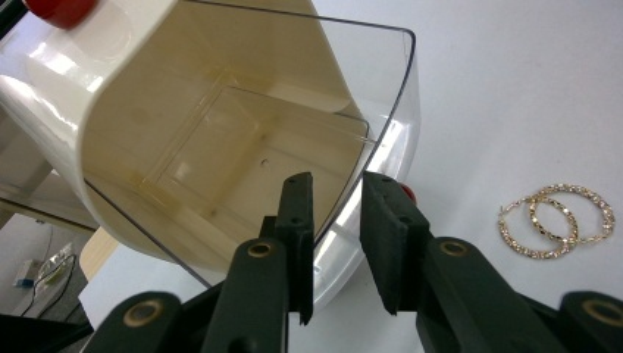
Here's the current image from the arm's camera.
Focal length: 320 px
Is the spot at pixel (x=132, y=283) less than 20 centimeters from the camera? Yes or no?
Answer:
no
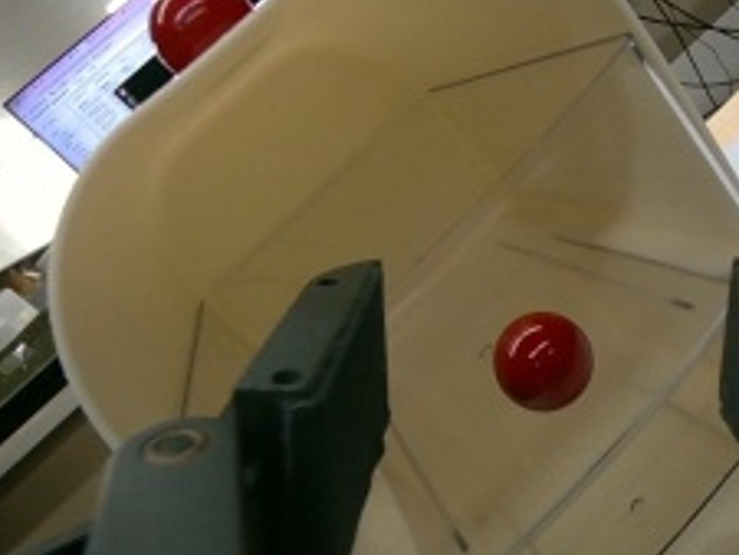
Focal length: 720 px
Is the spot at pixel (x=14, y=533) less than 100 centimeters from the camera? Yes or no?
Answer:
no
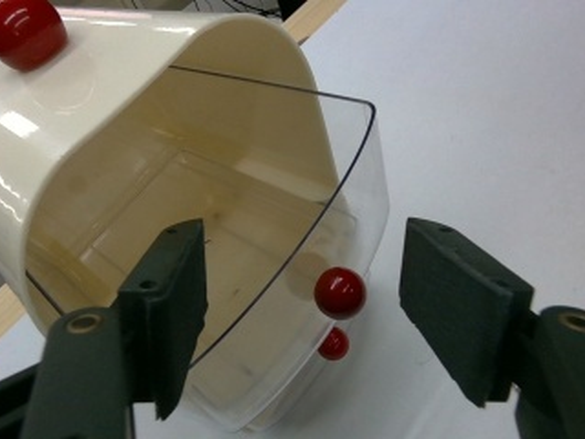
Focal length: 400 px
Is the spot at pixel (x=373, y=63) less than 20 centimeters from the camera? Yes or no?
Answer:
no
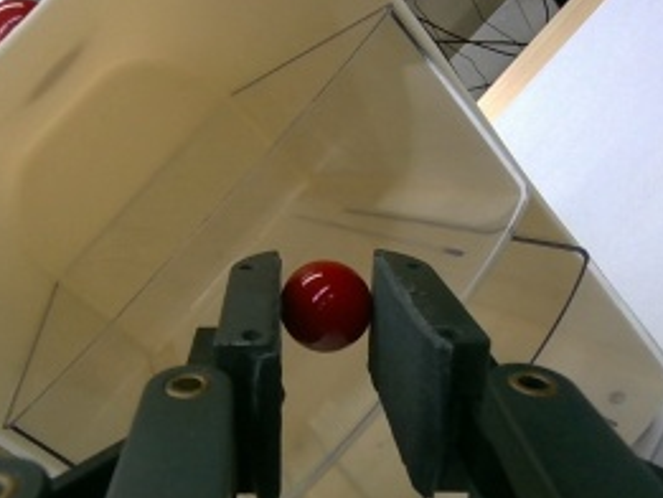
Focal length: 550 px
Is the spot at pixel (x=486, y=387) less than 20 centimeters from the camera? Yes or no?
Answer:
yes
